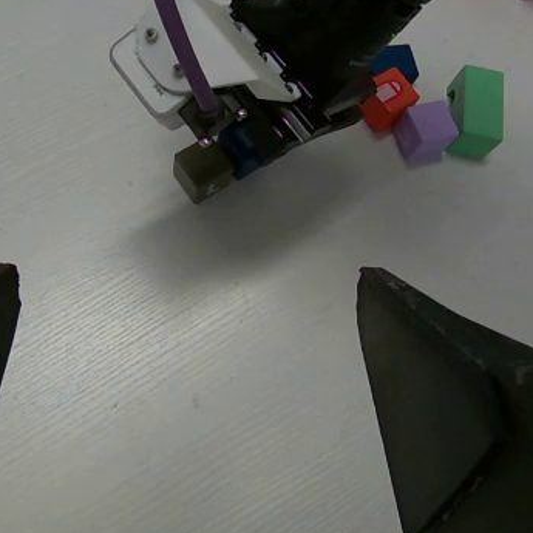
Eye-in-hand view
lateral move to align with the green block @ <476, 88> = right 7.8 inches
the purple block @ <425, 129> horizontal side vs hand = right
